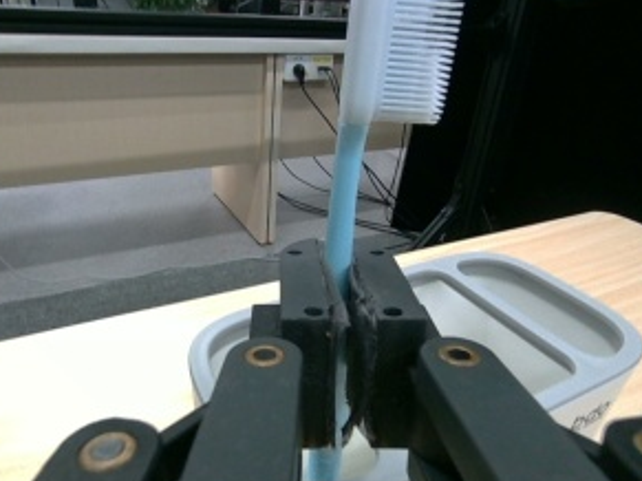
Estimate the distance that separates the light blue toothbrush at (345, 201) and the surface at (232, 340). In feet, please.

0.3 feet.

Please report the distance between the lens and the surface at (455, 274). In feet, please.

0.6 feet.

Which is nearer to us in this shot, the surface at (131, 283) or the light blue toothbrush at (345, 201)?

The light blue toothbrush at (345, 201).

How much further away from here is the surface at (424, 133) than the surface at (232, 340)? In feet, please.

4.1 feet.

